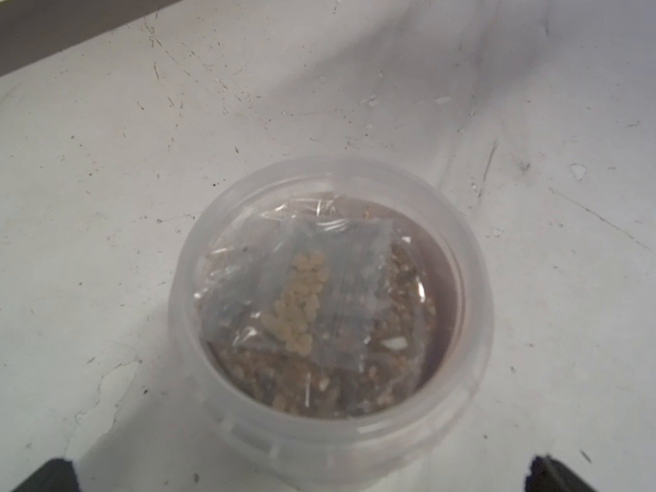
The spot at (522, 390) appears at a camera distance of 15 cm.
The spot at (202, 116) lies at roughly 24 cm from the camera.
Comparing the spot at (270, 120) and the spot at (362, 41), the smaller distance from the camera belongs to the spot at (270, 120).
